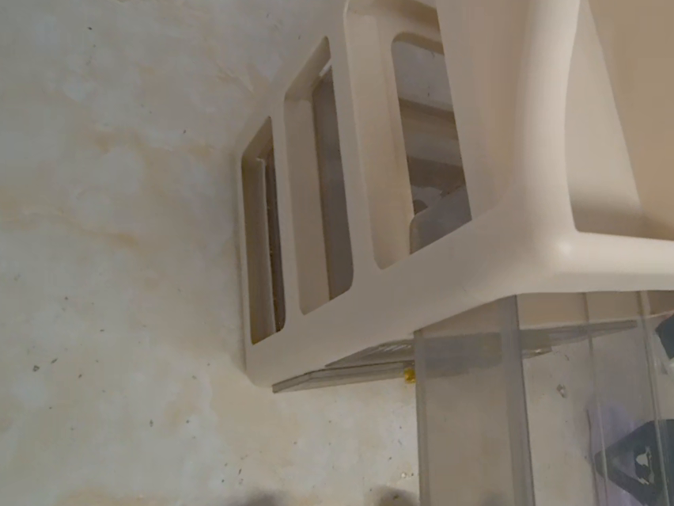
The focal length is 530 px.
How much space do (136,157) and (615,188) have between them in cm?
28.0

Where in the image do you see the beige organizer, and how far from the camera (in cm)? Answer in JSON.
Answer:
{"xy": [498, 58], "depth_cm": 16.2}

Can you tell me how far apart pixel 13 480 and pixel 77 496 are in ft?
0.090

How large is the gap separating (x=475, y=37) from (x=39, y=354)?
26.1 centimetres

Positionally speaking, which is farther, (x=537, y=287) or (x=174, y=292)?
(x=174, y=292)

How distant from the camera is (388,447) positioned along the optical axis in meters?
0.373

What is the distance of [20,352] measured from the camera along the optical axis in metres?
0.305

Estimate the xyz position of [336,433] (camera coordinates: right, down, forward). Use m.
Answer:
(0.004, 0.110, 0.361)

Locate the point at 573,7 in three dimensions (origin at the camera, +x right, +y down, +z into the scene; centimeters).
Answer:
(6.6, -6.4, 13.5)

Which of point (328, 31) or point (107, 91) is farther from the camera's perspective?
point (107, 91)

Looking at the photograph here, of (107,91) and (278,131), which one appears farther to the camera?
(107,91)

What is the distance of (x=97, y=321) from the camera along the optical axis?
0.322 metres

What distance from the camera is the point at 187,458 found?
32.2cm

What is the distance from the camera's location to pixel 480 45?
0.169 meters

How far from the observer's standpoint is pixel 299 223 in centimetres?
28.5

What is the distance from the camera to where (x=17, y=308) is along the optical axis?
0.310 m

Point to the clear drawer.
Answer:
[467,452]

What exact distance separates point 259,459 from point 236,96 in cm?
22.7

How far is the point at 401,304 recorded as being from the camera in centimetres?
19.3
